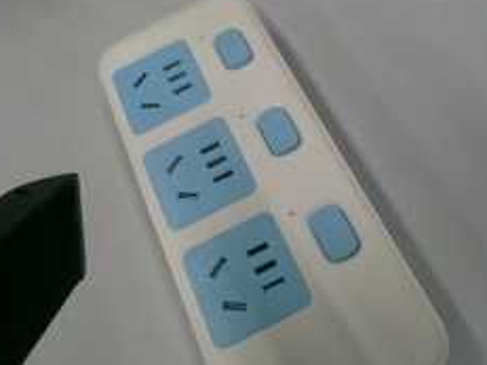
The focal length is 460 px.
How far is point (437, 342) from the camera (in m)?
0.13
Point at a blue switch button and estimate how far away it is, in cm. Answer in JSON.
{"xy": [334, 233], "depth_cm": 14.9}
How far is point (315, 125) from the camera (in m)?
0.17
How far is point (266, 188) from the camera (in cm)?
16.0
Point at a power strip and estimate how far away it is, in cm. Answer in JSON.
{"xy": [319, 328], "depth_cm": 14.0}
